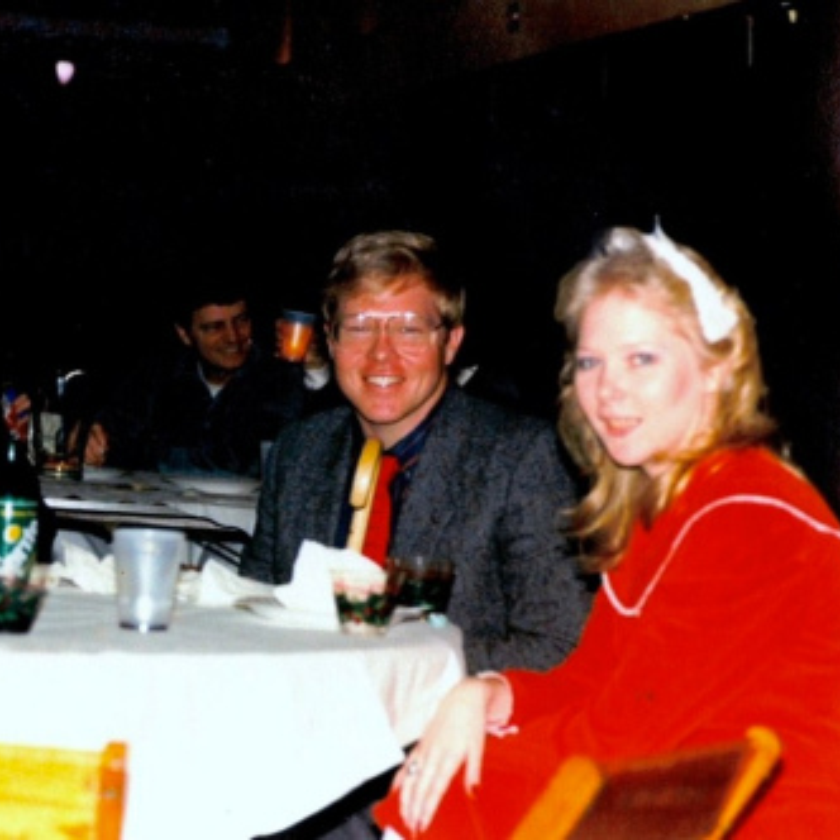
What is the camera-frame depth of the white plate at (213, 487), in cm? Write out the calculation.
Edges: (169, 481), (259, 484)
Physical span across the view ≈ 28.9 cm
Apparent span = √((259 − 169)² + (484 − 481)²) = 90 px
Focal length ≈ 1620 px
Distance = focal length × physical span ÷ apparent span = 1620 × 28.9 ÷ 90 = 520.2 cm
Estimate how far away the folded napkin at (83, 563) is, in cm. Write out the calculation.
Edges: (52, 565), (114, 565)
Physical span across the view ≈ 9.0 cm
Apparent span = 114 − 52 = 62 px
Distance = focal length × physical span ÷ apparent span = 1620 × 9.0 ÷ 62 = 235.2 cm
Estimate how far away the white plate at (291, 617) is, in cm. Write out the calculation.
Edges: (233, 605), (338, 625)
Physical span across the view ≈ 14.0 cm
Apparent span = √((338 − 233)² + (625 − 605)²) = 107 px
Distance = focal length × physical span ÷ apparent span = 1620 × 14.0 ÷ 107 = 212.0 cm
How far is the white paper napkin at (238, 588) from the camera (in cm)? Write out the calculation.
Edges: (196, 585), (273, 585)
Physical span across the view ≈ 11.0 cm
Apparent span = 273 − 196 = 77 px
Distance = focal length × physical span ÷ apparent span = 1620 × 11.0 ÷ 77 = 231.4 cm
